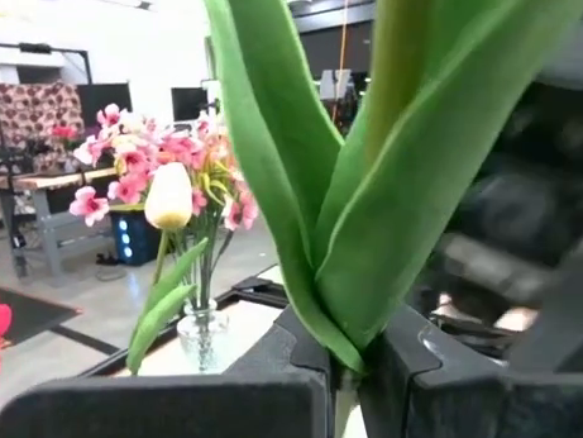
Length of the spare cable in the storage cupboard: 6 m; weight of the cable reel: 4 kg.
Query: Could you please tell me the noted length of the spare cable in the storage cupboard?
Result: 6 m
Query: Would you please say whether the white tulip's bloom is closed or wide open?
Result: The white tulip's bloom is closed.
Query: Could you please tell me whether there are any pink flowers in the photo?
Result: Yes, there are pink flowers in the photo.
Query: So how far away from us is the spot at x=134, y=272 in this picture? No need to be exact. Say it as you would aloud.
Result: three hundred fifty-one centimetres
Query: distance the leaves at x=337, y=351 and the spot at x=52, y=270
No need to be exact. Say it as you would aloud.
Result: three hundred eighty centimetres
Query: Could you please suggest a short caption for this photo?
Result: Gripper holding a leafy stem near flowers
